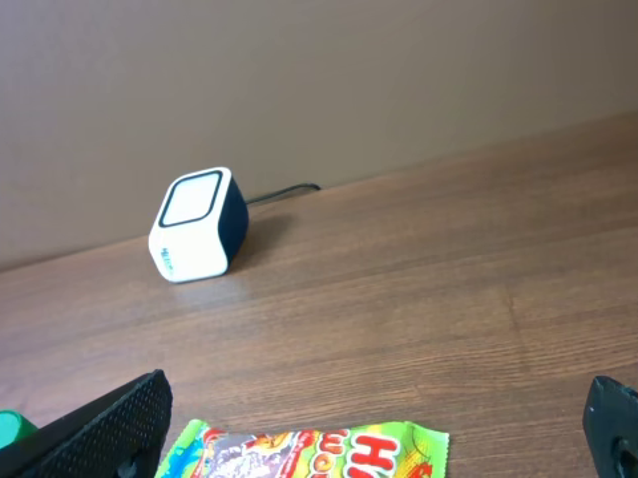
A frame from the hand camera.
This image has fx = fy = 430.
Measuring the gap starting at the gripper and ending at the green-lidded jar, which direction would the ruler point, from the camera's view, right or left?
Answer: Left
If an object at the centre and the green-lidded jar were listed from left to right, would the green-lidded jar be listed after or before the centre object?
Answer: Before
